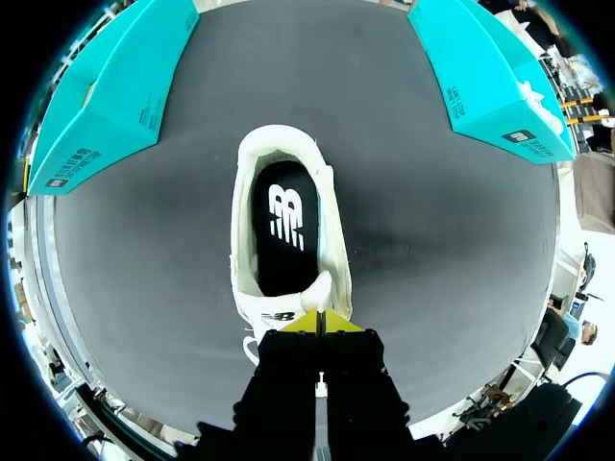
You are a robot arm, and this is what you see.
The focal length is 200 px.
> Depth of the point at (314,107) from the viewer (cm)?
19.9 centimetres.
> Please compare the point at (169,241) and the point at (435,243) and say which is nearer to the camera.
The point at (169,241).
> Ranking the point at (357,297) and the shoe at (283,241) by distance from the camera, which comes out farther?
The point at (357,297).
